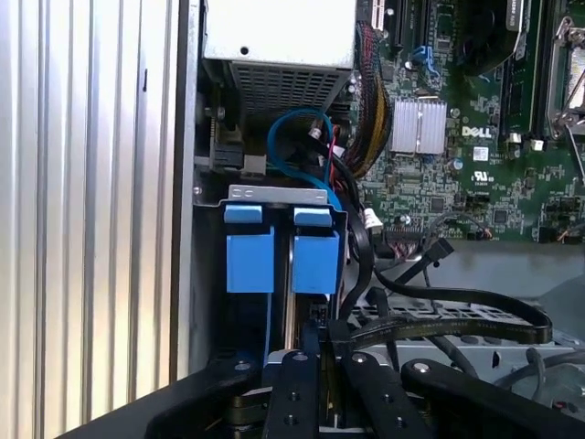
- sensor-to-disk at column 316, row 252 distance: 16.3 cm
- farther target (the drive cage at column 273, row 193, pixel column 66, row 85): pixel column 66, row 85
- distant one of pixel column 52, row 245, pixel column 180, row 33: pixel column 52, row 245
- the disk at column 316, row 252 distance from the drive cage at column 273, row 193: 3.3 cm
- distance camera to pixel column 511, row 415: 8.2 cm
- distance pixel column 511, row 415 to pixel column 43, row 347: 35.3 cm
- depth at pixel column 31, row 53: 29.2 cm
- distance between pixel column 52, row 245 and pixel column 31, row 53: 15.8 cm
